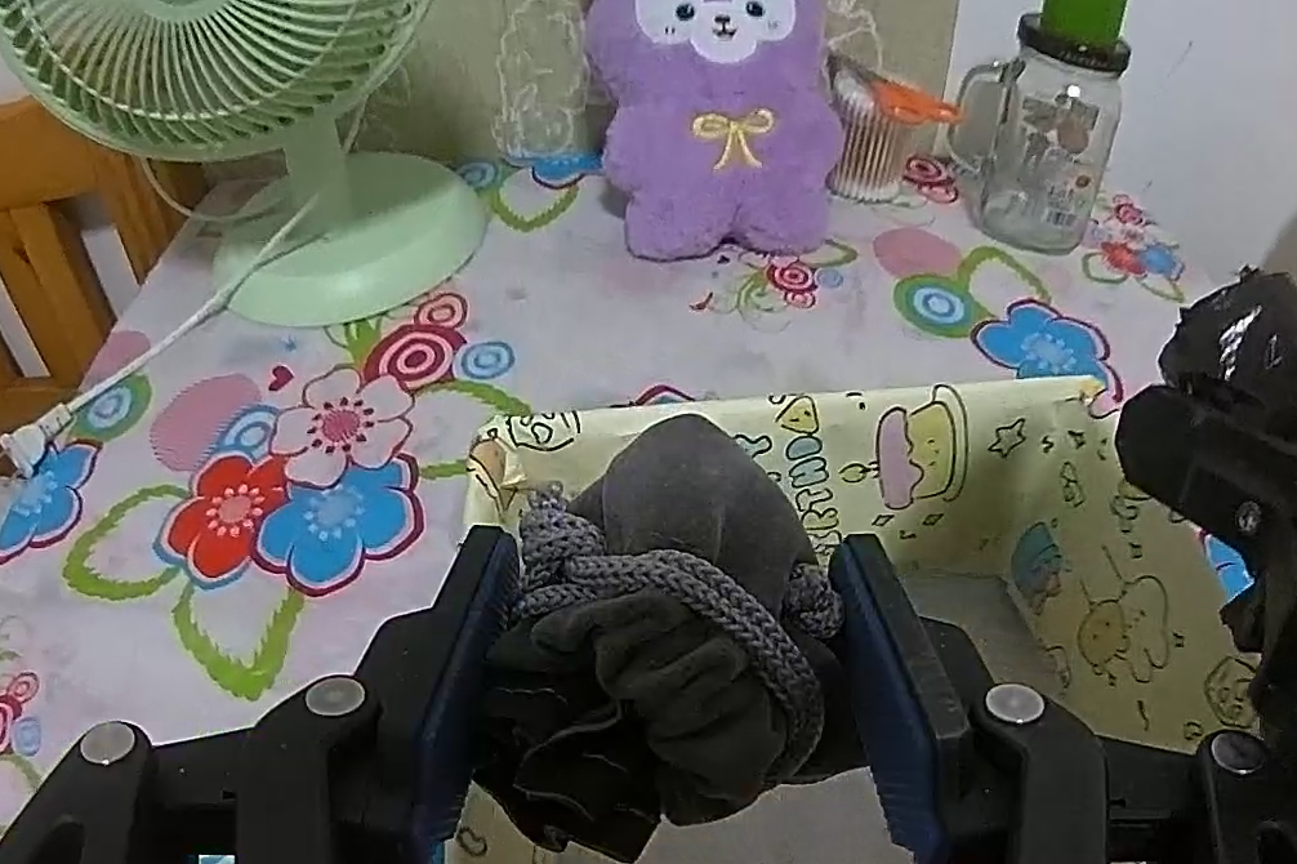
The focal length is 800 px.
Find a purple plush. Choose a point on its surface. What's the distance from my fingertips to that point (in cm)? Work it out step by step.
Where the fingertips would meet: at (664, 548), depth ≈ 13.1 cm
Purple plush: at (704, 25), depth ≈ 41.1 cm
Ahead = object depth − fingertip depth = 41.1 − 13.1 = 28.0 cm
Right of the fingertips ≈ 2.1 cm
Down from the fingertips ≈ -20.8 cm
Total distance = √(ahead² + right² + down²) = √(28.0² + 2.1² + (-20.8)²) = 34.9 cm
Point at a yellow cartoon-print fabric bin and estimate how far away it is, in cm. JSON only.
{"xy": [997, 497], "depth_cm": 25.1}
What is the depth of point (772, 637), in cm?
9.2
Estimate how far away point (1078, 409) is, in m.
0.23
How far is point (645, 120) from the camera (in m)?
0.42
